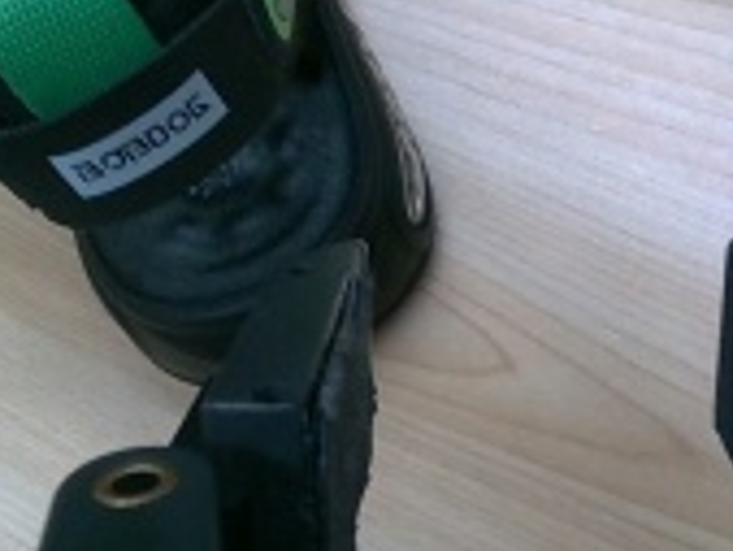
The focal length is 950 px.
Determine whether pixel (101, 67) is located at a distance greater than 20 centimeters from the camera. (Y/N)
N
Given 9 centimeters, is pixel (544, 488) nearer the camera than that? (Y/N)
N
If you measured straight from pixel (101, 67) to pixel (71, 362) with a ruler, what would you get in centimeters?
10.1 centimeters
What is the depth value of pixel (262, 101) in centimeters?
15.0 centimeters
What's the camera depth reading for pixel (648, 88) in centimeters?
20.5 centimeters
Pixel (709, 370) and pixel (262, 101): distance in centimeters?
10.4 centimeters
